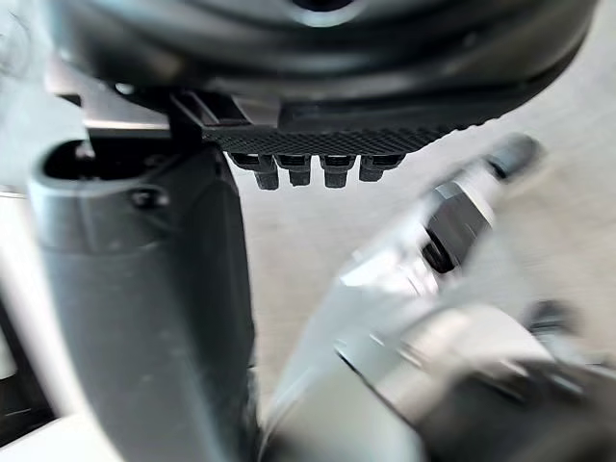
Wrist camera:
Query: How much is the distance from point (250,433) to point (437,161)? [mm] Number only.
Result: 590
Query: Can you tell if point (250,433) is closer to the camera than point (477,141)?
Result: Yes
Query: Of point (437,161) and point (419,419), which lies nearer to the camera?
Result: point (419,419)
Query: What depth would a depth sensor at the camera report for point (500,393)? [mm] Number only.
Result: 85
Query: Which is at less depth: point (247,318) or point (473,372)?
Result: point (247,318)
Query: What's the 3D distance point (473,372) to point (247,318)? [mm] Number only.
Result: 77
